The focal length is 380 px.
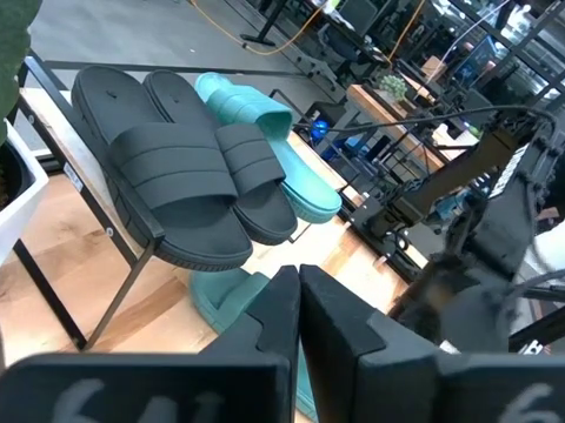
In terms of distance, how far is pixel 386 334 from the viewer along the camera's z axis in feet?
0.21

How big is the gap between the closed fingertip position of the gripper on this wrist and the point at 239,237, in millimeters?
216

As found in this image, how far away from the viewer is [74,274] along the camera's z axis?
0.40 metres

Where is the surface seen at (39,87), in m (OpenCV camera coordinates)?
(-0.219, -0.112, 0.332)

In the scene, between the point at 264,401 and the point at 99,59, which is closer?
the point at 264,401

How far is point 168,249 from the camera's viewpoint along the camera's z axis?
0.898ft

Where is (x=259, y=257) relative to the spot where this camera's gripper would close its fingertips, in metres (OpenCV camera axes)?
(-0.043, 0.054, 0.500)

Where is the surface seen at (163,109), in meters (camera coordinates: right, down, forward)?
(-0.122, -0.104, 0.383)

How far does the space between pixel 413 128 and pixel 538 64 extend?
8.715ft

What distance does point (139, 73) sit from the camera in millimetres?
2505

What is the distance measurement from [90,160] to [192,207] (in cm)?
9.3

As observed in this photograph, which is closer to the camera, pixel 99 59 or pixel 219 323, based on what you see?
pixel 219 323

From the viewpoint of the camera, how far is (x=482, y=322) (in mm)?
349

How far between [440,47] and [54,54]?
327.4 cm

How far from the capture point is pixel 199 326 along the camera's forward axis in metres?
0.45

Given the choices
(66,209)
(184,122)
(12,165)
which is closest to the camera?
(12,165)

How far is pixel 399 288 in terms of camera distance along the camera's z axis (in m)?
0.81

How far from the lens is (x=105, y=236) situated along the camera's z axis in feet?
1.49

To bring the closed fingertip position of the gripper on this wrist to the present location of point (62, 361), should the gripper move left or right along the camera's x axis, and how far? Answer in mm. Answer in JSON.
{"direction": "left", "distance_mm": 26}

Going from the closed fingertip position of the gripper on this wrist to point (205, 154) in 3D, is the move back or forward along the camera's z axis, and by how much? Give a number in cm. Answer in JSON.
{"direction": "forward", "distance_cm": 20.4}

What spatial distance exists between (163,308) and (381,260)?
1.762 feet

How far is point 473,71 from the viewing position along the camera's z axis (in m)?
3.60

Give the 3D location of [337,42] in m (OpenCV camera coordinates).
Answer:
(0.631, -1.969, 4.479)

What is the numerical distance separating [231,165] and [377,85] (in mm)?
2109

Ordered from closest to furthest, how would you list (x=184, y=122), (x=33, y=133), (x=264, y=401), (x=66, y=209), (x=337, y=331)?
1. (x=264, y=401)
2. (x=337, y=331)
3. (x=33, y=133)
4. (x=184, y=122)
5. (x=66, y=209)

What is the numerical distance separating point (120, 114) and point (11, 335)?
220 millimetres

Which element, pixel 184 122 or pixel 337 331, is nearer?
pixel 337 331
